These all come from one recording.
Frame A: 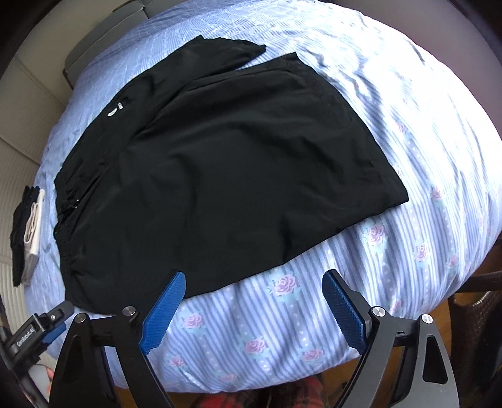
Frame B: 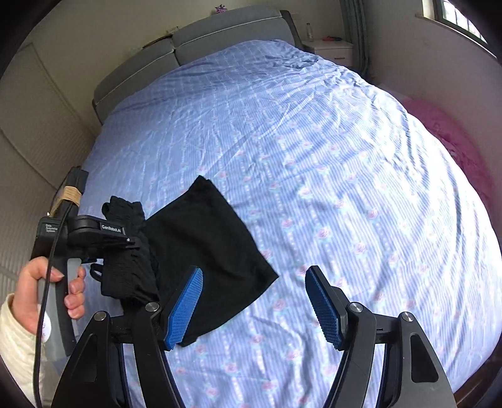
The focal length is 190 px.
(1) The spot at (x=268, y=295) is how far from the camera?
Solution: 27.9 cm
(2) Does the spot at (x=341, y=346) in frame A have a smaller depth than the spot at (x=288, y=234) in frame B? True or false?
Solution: true
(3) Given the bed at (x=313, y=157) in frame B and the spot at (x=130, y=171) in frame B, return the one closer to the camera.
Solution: the bed at (x=313, y=157) in frame B
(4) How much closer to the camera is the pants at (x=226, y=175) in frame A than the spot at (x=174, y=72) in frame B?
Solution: 74.1 cm
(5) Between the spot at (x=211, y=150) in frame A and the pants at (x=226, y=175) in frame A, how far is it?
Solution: 3.5 cm
